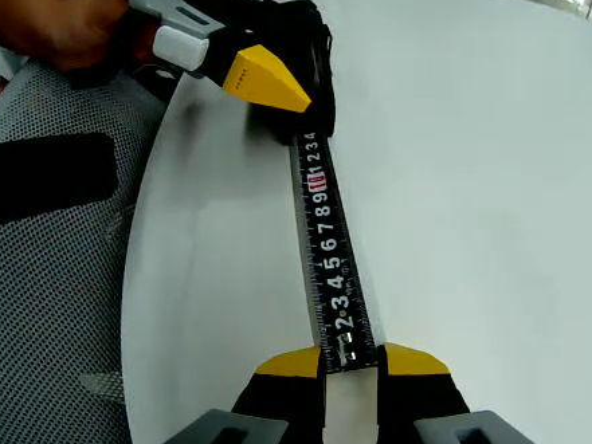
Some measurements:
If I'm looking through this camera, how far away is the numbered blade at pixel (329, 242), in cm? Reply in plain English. The numbered blade at pixel (329, 242) has a depth from the camera of 13.6 centimeters.
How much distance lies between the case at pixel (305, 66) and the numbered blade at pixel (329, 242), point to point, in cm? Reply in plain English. Measured point to point, the case at pixel (305, 66) and the numbered blade at pixel (329, 242) are 11.2 centimeters apart.
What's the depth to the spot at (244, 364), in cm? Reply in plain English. The spot at (244, 364) is at a depth of 13.4 centimeters.
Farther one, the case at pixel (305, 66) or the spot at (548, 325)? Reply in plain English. Between the case at pixel (305, 66) and the spot at (548, 325), the one lying at greater depth is the case at pixel (305, 66).
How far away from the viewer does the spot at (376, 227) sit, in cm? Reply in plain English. The spot at (376, 227) is at a depth of 14.9 centimeters.
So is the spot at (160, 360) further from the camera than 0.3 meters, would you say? No
